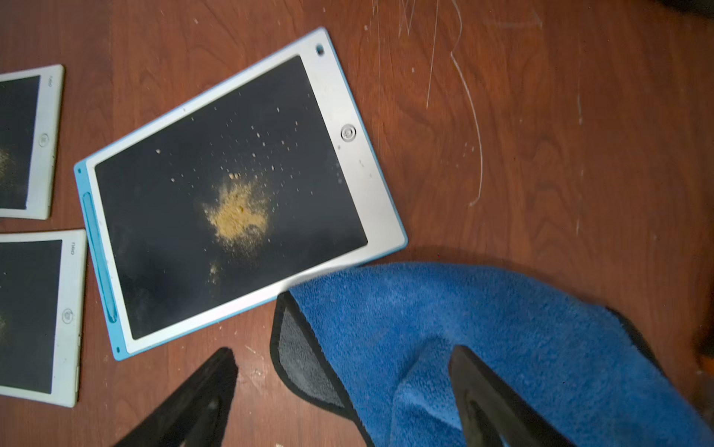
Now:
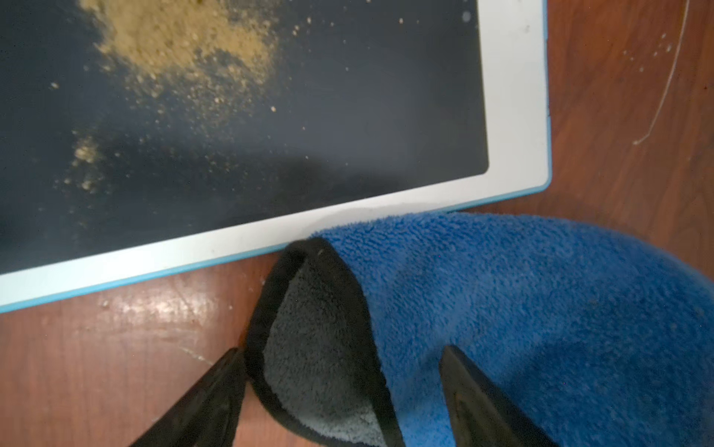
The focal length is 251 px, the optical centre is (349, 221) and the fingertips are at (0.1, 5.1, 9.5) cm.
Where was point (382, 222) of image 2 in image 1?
[313, 279]
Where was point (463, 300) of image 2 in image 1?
[362, 313]
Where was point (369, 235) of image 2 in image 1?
[306, 287]
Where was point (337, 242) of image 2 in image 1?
[295, 291]
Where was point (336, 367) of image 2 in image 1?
[309, 355]
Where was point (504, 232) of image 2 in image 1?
[370, 275]
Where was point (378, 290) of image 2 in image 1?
[314, 312]
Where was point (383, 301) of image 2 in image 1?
[318, 318]
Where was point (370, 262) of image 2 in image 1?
[308, 298]
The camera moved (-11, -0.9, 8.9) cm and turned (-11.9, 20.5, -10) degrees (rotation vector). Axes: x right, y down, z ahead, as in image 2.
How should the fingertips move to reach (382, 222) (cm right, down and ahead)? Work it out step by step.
Same point in image 1: (313, 279)
Lens distortion: small
Corrected for the turn = (313, 279) rotated by (11.9, -20.5, 10) degrees = (208, 213)
Parallax in x = 208 - 382 = -174 px
Pixels from centre = 208 - 349 = -141 px
Depth = (focal length * move right - pixels from centre * move ahead) / parallax = (251 * (-11) - (-141) * 8.9) / (-174) = (-2761 - (-1254.9)) / (-174) = -1506.1 / (-174) = 8.7 cm
Right of the camera = (x - centre x) * depth / focal length = (382 - 349) * 8.7 / 251 = 1.1 cm
Down from the camera = (y - centre y) * depth / focal length = (222 - 221) * 8.7 / 251 = 0.0 cm
From the fingertips = (right, down, depth) - fingertips = (1.1, 0.0, 8.7) - (0.1, 5.1, 9.5) = (1.0, -5.1, -0.8) cm
Between the fingers? no
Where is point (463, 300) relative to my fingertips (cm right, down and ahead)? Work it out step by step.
Same point in image 1: (362, 313)
Lens distortion: small
Corrected for the turn = (362, 313) rotated by (11.9, -20.5, 10) degrees = (259, 253)
Parallax in x = 259 - 463 = -204 px
Pixels from centre = 259 - 349 = -90 px
Depth = (focal length * move right - pixels from centre * move ahead) / parallax = (251 * (-11) - (-90) * 8.9) / (-204) = (-2761 - (-801)) / (-204) = -1960 / (-204) = 9.6 cm
Right of the camera ~ 4.4 cm
Down from the camera ~ 2.8 cm
From the fingertips = (right, down, depth) - fingertips = (4.4, 2.8, 9.6) - (0.1, 5.1, 9.5) = (4.3, -2.3, 0.1) cm
Between the fingers? no
